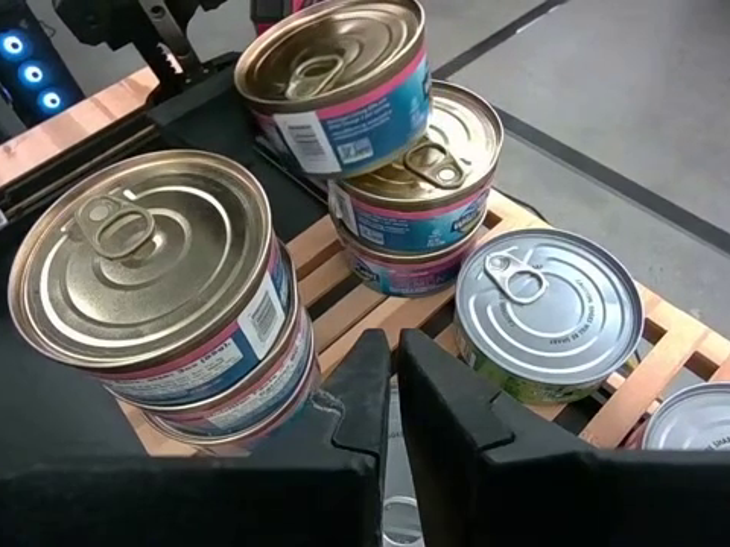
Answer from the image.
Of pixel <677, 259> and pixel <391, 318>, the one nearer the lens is pixel <391, 318>.
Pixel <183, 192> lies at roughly 0.17 m from the camera.
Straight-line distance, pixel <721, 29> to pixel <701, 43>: 0.14 m.
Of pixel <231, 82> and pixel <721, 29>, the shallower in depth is pixel <231, 82>.
